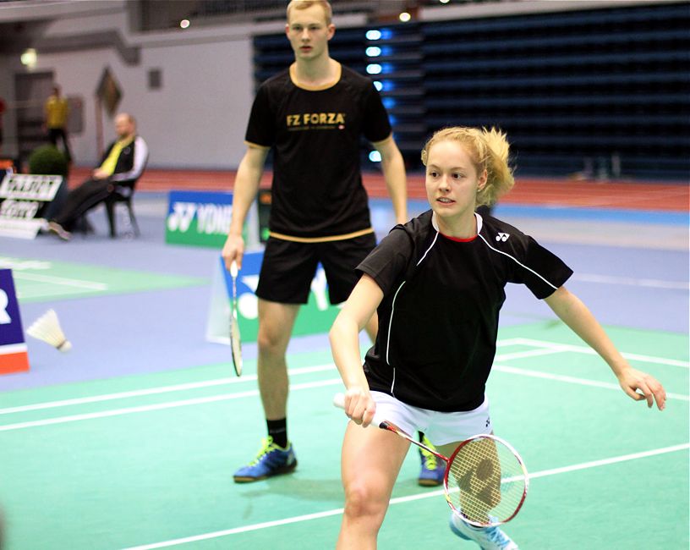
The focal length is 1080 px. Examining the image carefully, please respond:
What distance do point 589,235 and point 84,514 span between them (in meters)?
10.1

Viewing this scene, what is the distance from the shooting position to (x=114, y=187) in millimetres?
13383

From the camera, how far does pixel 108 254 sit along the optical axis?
41.4ft

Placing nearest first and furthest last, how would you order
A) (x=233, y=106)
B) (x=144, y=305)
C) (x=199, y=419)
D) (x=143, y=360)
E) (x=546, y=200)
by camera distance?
(x=199, y=419)
(x=143, y=360)
(x=144, y=305)
(x=546, y=200)
(x=233, y=106)

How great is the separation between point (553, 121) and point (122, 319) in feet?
47.8

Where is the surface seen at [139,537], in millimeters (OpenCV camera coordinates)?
(-755, 963, 3957)

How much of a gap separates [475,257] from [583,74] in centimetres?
1865

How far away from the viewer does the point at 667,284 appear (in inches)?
385

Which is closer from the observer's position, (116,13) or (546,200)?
(546,200)

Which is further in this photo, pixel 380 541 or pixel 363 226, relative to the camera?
pixel 363 226

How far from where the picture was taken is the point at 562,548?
3.81 m

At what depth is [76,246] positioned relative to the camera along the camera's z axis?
13375 mm

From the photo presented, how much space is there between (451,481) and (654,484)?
1987 mm

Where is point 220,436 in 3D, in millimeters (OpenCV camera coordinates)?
(-616, 795, 5324)

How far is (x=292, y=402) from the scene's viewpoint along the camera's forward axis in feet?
19.5

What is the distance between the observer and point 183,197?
13109 mm

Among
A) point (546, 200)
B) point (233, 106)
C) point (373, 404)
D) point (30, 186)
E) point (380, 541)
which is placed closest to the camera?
point (373, 404)

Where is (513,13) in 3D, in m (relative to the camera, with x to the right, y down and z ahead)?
(3.31, -5.14, 21.17)

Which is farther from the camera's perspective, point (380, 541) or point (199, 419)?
point (199, 419)

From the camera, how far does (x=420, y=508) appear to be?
14.0 feet

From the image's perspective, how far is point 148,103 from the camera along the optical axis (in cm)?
3053

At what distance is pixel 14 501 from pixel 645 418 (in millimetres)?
3125

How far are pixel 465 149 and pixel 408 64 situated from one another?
68.7 ft
